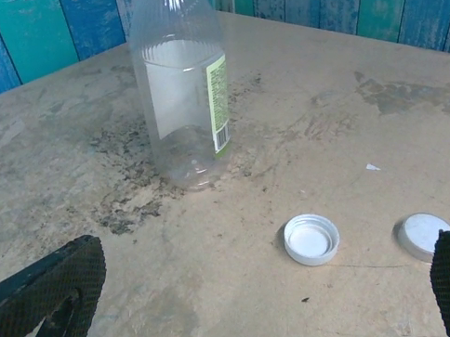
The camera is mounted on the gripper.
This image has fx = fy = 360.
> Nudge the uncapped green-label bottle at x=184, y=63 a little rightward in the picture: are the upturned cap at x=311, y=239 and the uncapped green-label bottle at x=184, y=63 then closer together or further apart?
closer together
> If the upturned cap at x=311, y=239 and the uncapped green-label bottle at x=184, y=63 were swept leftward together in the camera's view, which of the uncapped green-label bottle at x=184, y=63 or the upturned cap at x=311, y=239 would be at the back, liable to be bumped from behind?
the upturned cap
